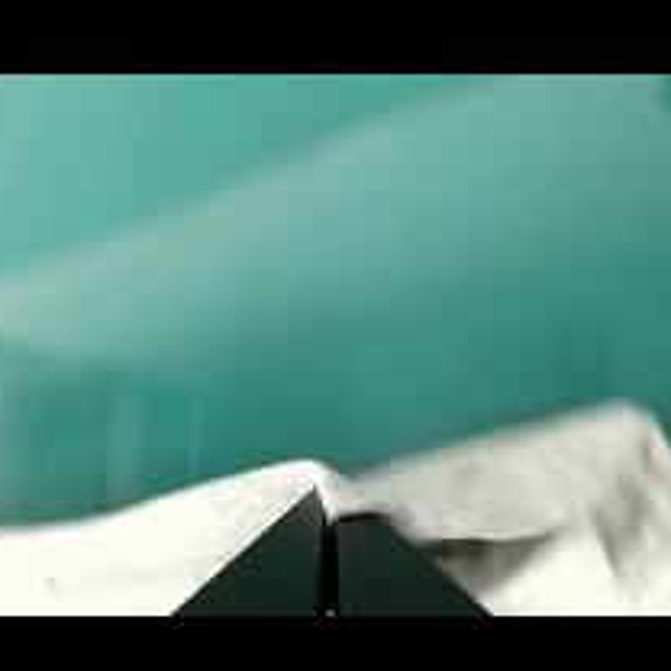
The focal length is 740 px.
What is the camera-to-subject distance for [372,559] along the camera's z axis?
12.3cm

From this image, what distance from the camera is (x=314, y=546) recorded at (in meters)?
0.130

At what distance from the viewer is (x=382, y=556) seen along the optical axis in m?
0.124

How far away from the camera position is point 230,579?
11.6 centimetres

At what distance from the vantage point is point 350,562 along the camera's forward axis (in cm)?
12.3

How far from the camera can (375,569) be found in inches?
4.68

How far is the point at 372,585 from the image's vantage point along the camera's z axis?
113 mm

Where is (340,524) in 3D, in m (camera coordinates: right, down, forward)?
(0.001, 0.036, 0.139)

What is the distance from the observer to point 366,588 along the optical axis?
11.2 cm

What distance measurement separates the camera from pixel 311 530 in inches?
5.33
